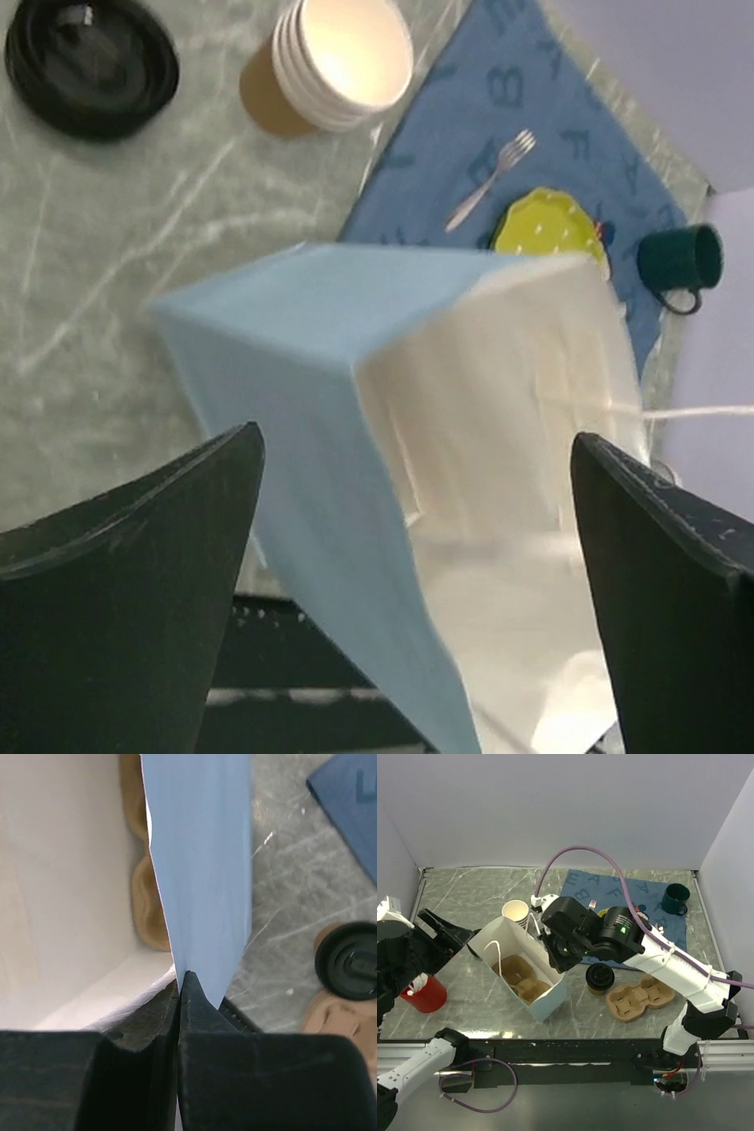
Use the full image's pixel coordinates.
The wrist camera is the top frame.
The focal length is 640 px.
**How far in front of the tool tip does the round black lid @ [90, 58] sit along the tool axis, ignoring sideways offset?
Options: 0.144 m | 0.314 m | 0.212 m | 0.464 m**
0.314 m

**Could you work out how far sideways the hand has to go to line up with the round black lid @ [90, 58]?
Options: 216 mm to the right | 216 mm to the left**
216 mm to the left

